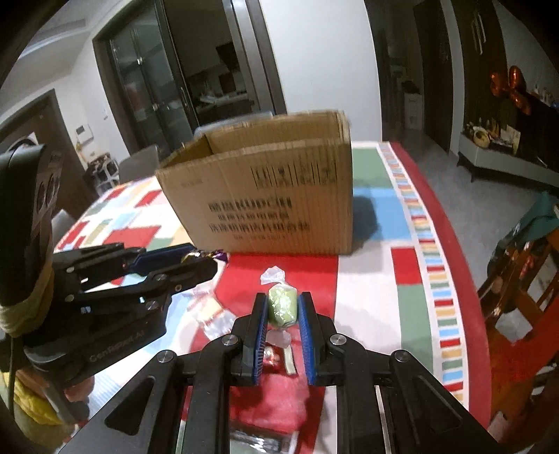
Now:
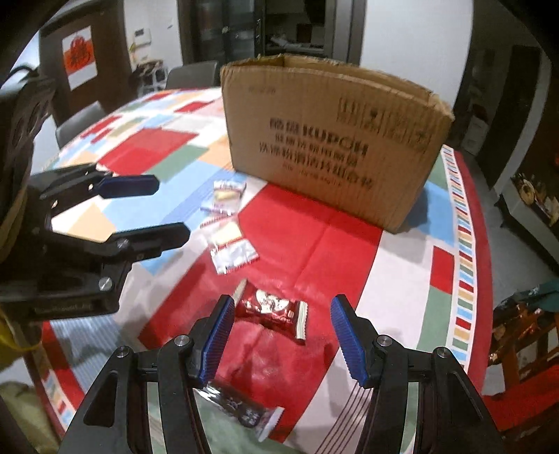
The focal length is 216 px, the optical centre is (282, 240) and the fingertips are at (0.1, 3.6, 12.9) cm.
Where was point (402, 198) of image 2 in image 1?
[339, 225]
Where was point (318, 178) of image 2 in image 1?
[265, 238]
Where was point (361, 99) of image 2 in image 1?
[266, 163]
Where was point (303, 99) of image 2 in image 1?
[225, 180]
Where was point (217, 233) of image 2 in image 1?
[202, 311]
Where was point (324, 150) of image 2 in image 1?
[259, 215]
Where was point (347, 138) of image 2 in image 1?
[271, 198]
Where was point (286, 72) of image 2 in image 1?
[202, 163]
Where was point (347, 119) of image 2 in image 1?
[264, 183]
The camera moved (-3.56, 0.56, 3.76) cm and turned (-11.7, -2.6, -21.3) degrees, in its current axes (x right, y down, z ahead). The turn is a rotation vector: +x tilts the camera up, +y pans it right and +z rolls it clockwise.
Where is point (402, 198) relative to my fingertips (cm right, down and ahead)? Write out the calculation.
Match in image 1: (339, 225)
Lens distortion: too large to triangulate
Depth ~ 18.8 cm
Right of the camera ~ 11.9 cm
Down from the camera ~ -4.1 cm
From the fingertips = (right, down, depth) - fingertips = (11.9, -4.1, 18.8) - (0.1, 3.6, 12.9) = (11.8, -7.7, 5.9) cm
If I closed now, would that point be between the fingertips? no
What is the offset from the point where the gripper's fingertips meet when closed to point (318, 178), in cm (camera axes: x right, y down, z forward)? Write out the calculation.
Match in image 1: (265, 238)
Lens distortion: small
With the camera's turn undone = (265, 238) rotated by (11.7, 2.6, 21.3) degrees = (285, 190)
Parallax in x = 285 - 318 = -33 px
Pixels from centre = 285 - 282 = 3 px
Depth = (focal length * move right - pixels from centre * move ahead) / parallax = (216 * (-3.56) - 3 * 3.76) / (-33) = (-768.96 - 11.28) / (-33) = -780.24 / (-33) = 23.6 cm
Right of the camera ~ 4.0 cm
Down from the camera ~ -7.1 cm
From the fingertips = (right, down, depth) - fingertips = (4.0, -7.1, 23.6) - (0.1, 3.6, 12.9) = (3.9, -10.7, 10.7) cm
If I closed now, would that point be between the fingertips? no
